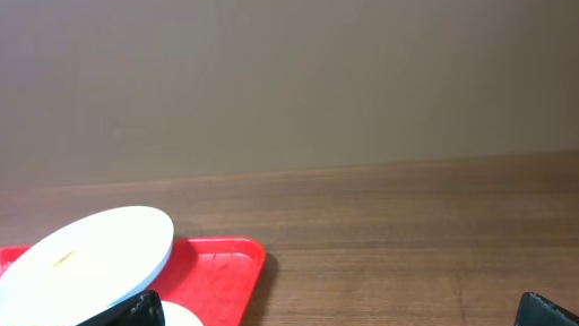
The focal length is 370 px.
<question>If this image were split down the middle into two tiles, which tile would hold the part of the plate at pixel <97, 260>, right or left?</question>
<answer>Left</answer>
<question>If the gripper is at the image centre, which way, right or left, must it move in the image to reach the plate at pixel <97, 260>?</question>
<answer>Left</answer>
